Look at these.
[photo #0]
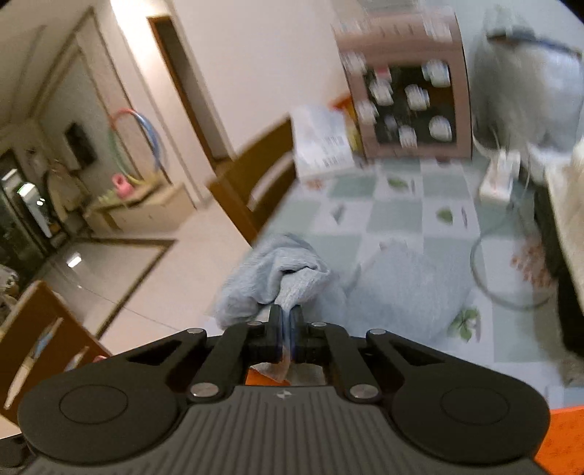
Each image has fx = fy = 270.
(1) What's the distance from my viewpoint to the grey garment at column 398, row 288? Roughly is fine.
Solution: 283 mm
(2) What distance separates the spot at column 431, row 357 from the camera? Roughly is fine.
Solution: 68 mm
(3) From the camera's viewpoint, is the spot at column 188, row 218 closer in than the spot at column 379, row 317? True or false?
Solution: false
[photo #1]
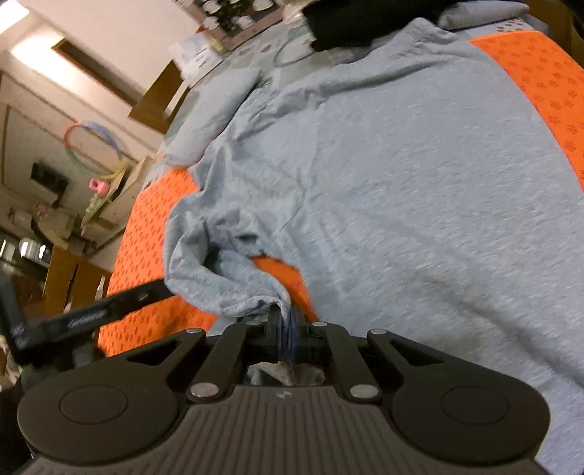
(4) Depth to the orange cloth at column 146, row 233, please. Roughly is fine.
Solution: 406 mm
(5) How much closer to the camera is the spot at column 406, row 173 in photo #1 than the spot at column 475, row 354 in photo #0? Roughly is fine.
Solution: 60 mm
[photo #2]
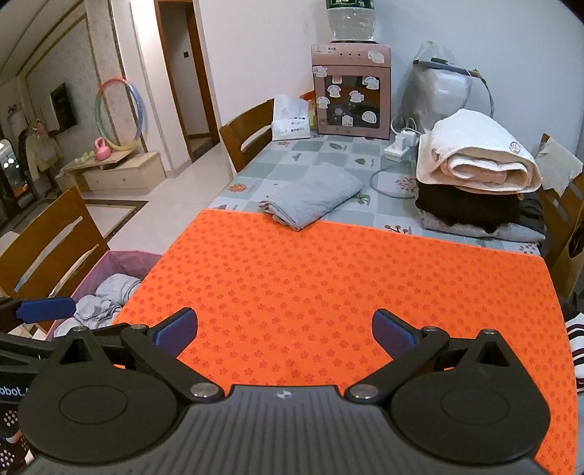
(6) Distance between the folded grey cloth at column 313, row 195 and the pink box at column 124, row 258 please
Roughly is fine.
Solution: 622 mm
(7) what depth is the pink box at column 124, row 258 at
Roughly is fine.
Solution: 758 mm
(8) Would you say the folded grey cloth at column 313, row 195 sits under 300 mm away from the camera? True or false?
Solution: false
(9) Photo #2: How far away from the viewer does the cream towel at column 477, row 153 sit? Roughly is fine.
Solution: 357 mm
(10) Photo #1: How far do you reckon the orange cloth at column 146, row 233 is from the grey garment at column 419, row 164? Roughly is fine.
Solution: 406 mm
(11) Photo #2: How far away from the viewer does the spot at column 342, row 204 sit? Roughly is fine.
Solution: 591 mm
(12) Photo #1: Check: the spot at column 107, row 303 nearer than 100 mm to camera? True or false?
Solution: false
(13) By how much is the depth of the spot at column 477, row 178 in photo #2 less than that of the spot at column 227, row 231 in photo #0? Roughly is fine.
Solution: 1763 mm
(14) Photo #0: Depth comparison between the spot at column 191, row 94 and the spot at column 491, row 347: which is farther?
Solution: the spot at column 191, row 94
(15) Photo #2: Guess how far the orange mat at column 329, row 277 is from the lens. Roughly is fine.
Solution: 438 mm
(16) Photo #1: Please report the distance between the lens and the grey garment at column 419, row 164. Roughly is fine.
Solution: 164 mm
